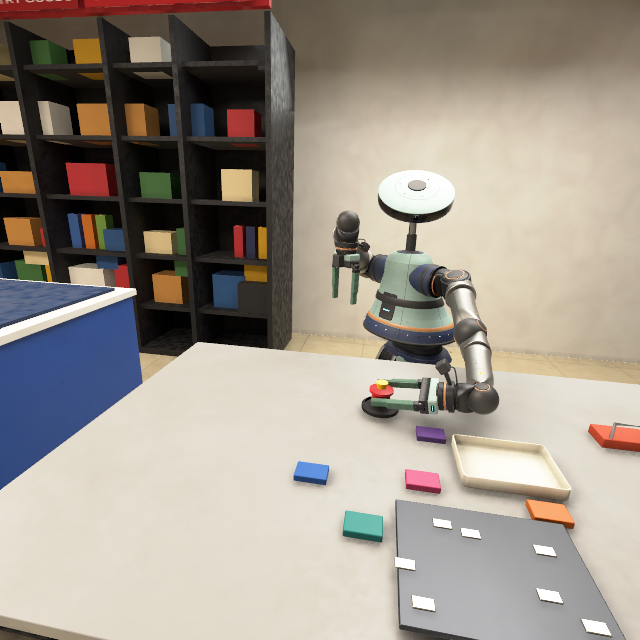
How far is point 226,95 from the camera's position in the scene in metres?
3.27

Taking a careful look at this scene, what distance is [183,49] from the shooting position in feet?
9.15

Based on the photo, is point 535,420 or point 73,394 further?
point 73,394

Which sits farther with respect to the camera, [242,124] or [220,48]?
[220,48]

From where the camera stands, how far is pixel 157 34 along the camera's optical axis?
351.4 centimetres

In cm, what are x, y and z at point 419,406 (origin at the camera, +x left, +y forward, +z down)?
(-22.0, 83.4, 19.1)

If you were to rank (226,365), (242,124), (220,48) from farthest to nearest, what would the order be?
1. (220,48)
2. (242,124)
3. (226,365)

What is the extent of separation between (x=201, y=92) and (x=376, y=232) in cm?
193.5

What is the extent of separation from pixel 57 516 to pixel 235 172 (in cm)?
289.0

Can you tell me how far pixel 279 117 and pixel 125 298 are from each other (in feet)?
6.45

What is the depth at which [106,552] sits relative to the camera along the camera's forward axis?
53.3 centimetres

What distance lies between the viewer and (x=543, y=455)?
757 millimetres

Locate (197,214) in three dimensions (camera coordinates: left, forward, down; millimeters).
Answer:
(1041, 3203, -896)

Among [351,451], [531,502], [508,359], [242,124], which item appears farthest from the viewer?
[508,359]

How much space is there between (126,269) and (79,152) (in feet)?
4.07

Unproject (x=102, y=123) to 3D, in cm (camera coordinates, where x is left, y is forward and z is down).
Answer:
(178.6, 309.5, -161.3)

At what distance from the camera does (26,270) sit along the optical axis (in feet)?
12.02

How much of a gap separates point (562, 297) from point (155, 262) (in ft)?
12.84

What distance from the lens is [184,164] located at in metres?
2.94

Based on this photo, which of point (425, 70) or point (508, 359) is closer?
point (425, 70)

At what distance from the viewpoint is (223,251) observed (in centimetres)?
361.8

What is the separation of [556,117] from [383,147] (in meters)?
1.45

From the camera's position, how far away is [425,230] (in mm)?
3637
